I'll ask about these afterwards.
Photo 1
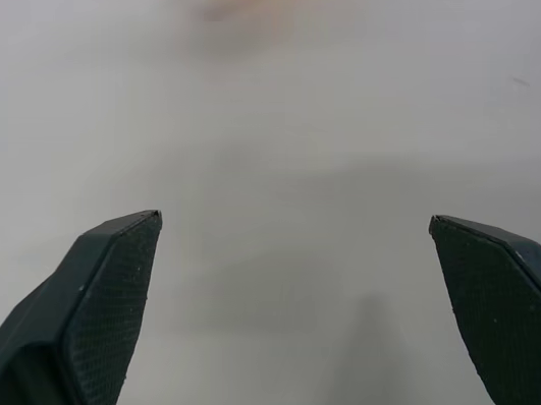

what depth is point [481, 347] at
approx. 78 millimeters

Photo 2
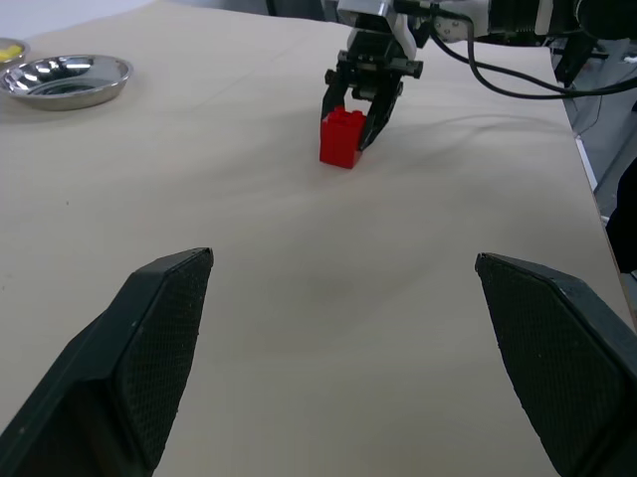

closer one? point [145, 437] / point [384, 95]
point [145, 437]

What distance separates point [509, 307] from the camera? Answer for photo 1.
approx. 70 millimeters

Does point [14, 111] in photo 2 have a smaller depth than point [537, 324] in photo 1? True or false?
false

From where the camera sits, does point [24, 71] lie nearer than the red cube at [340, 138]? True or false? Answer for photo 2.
false

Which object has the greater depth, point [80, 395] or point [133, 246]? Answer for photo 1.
point [133, 246]

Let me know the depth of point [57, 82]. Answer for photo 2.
approx. 470 millimeters

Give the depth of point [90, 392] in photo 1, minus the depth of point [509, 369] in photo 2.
-22 millimeters

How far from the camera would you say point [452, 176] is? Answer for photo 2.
approx. 339 millimeters

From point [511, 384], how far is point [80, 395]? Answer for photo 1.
approx. 72 millimeters

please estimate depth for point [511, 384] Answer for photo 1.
approx. 69 millimeters

